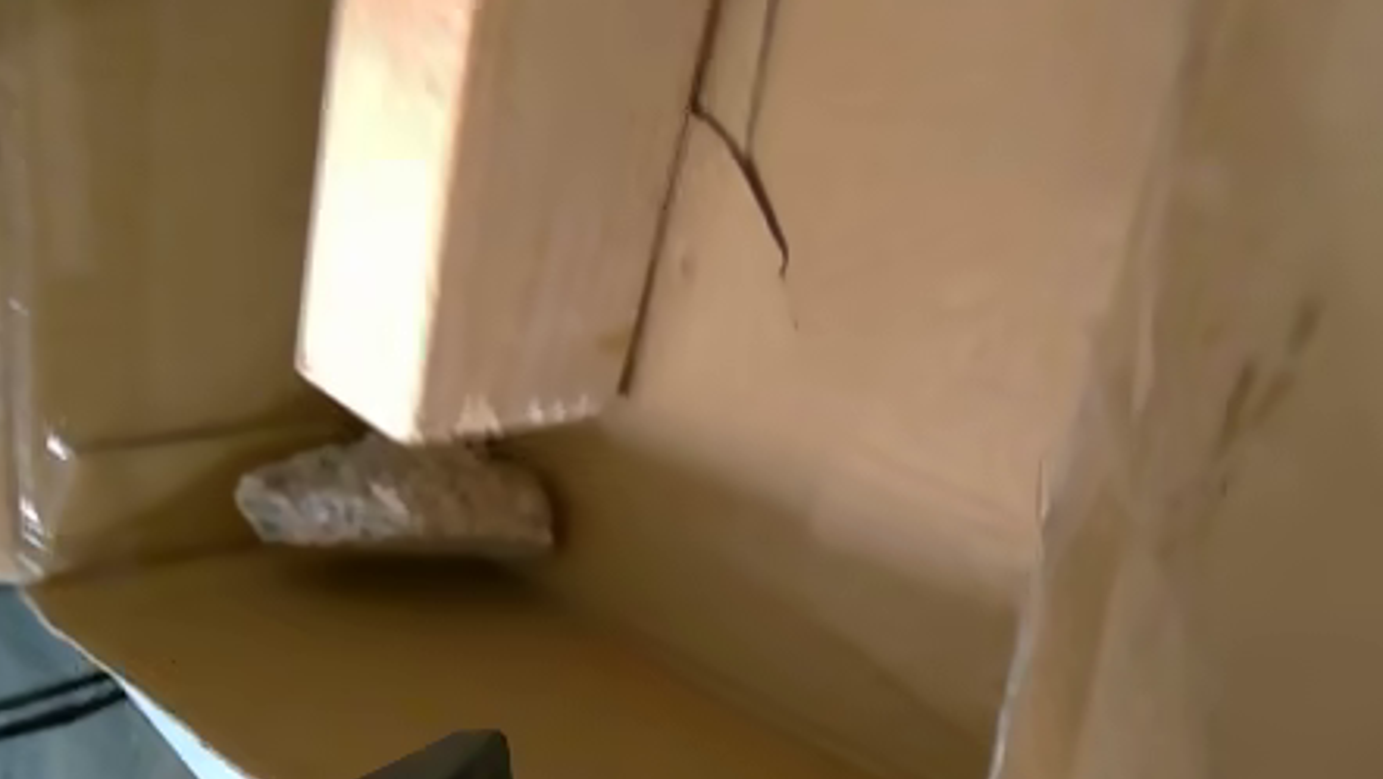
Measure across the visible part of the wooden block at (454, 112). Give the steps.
Physical span ~ 6.7 cm
Endpoints: (330, 97), (678, 140)
Apparent span = sqrt((678 - 330)**2 + (140 - 97)**2) = 351 px
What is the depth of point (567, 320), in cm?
25.4
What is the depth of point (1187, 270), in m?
0.087
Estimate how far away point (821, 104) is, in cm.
23.9
